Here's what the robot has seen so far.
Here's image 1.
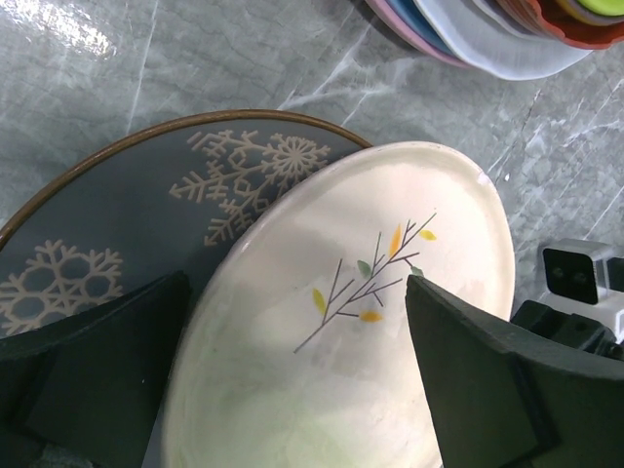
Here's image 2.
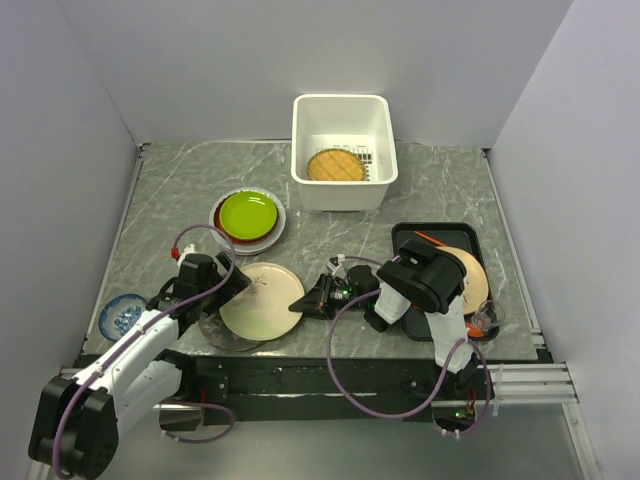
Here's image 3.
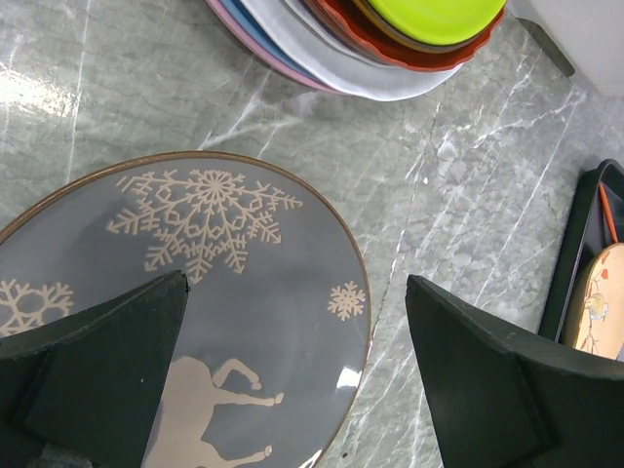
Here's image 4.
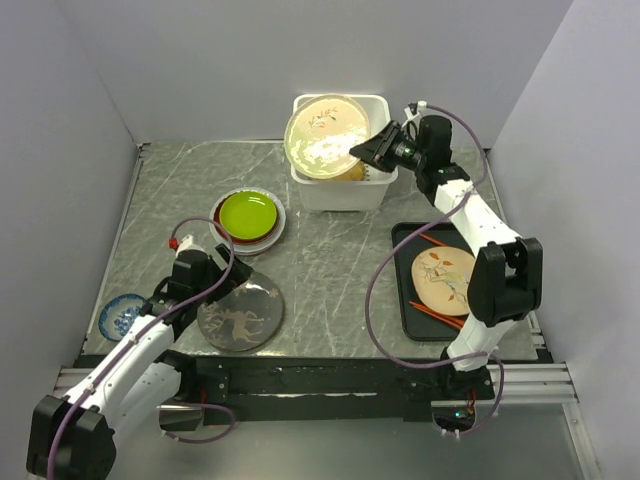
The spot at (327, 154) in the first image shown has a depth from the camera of 0.160 metres.
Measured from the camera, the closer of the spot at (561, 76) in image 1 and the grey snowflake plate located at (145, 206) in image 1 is the grey snowflake plate located at (145, 206) in image 1.
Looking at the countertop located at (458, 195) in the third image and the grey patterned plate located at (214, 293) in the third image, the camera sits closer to the grey patterned plate.
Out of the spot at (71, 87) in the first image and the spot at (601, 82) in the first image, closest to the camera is the spot at (71, 87) in the first image.
